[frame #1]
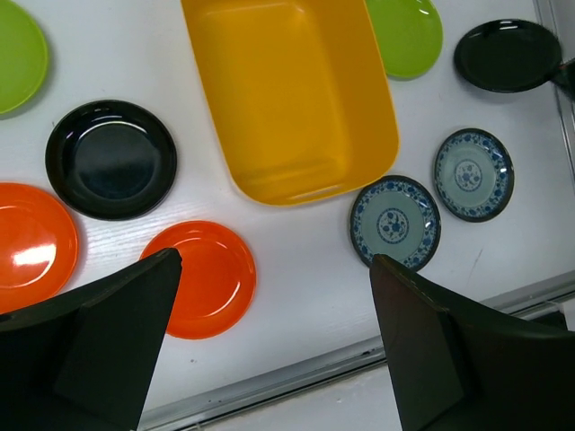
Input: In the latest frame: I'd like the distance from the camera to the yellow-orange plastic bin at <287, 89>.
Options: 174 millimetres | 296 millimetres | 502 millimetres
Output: 502 millimetres
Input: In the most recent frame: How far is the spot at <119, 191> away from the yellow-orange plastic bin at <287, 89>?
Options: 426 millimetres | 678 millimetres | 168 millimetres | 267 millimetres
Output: 267 millimetres
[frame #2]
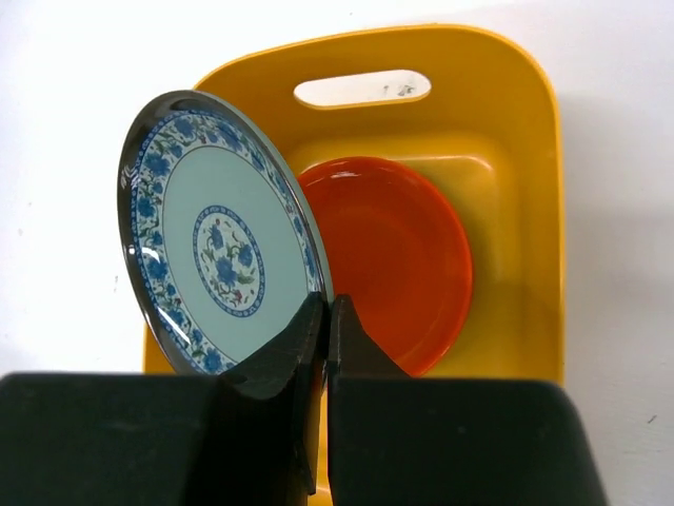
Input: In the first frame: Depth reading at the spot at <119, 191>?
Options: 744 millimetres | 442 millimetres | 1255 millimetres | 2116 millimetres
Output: 442 millimetres
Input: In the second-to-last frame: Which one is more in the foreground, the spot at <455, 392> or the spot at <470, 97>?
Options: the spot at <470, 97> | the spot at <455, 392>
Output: the spot at <455, 392>
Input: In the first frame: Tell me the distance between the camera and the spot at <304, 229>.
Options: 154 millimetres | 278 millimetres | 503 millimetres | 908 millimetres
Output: 503 millimetres
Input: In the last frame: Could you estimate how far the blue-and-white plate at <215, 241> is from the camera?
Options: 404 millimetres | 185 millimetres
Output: 185 millimetres
